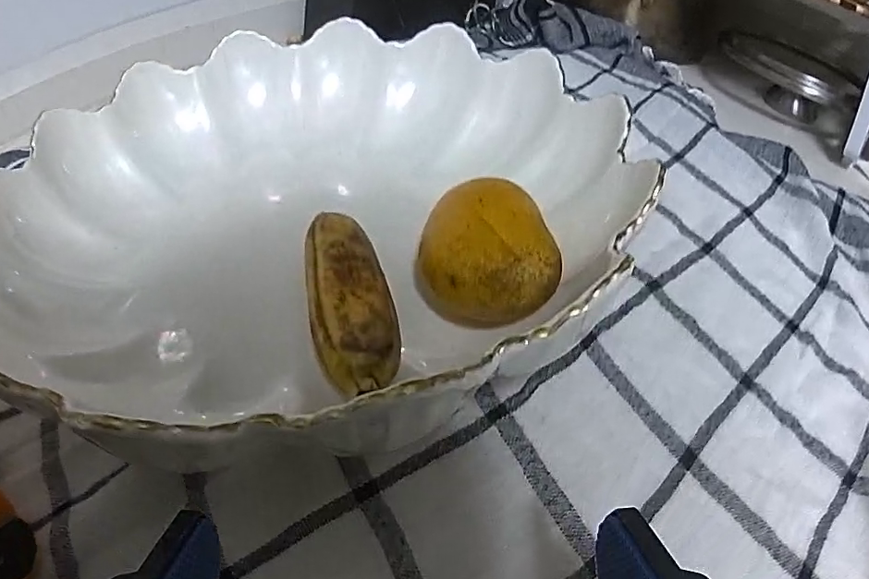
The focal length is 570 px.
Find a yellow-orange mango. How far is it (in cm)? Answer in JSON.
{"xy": [487, 253], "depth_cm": 18.1}
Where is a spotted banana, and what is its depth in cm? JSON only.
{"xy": [351, 306], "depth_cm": 18.3}
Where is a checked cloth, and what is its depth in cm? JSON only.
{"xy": [813, 372], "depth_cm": 20.4}
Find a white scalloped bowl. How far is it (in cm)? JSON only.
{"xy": [102, 205], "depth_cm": 25.3}
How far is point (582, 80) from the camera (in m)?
0.397
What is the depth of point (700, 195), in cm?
28.9
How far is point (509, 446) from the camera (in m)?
0.187
